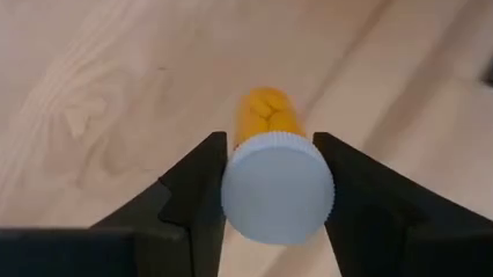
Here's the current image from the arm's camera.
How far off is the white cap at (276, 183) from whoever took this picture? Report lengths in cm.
Around 7.9 centimetres
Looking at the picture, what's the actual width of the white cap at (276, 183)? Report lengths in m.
Around 0.024 metres
